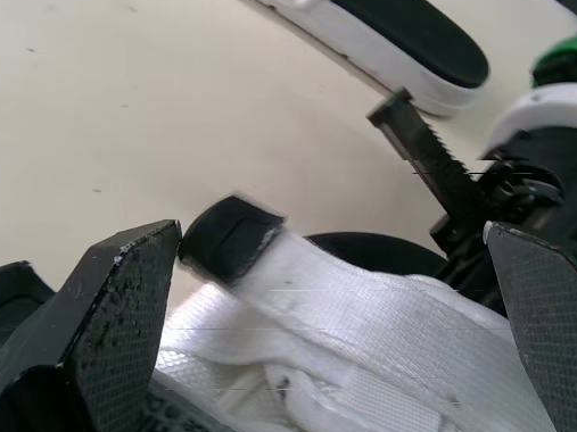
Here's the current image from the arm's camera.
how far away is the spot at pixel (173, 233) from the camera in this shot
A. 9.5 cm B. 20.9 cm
A
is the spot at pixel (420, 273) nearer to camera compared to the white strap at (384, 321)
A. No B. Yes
A
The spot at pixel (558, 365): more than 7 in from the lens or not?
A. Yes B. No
B
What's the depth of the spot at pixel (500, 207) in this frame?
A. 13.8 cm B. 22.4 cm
A
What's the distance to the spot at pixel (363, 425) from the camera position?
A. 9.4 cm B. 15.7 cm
A
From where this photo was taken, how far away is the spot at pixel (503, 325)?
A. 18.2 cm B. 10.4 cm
B
